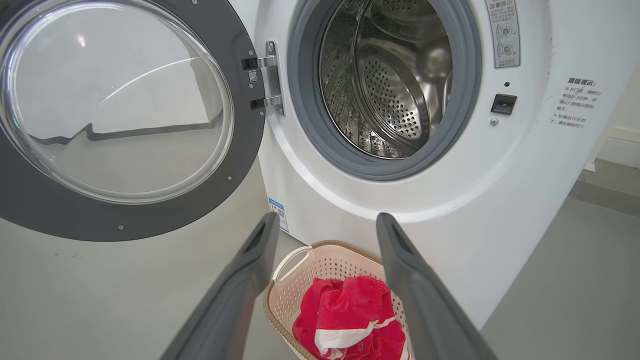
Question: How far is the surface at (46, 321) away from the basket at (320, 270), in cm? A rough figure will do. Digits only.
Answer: 73

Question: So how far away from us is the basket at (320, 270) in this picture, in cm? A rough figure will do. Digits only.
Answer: 59

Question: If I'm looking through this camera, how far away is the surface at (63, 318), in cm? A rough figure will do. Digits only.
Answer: 61

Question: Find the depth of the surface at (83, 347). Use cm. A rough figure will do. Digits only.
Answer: 55

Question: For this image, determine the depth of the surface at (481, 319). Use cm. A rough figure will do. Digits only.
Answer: 44

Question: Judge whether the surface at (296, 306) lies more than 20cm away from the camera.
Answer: Yep

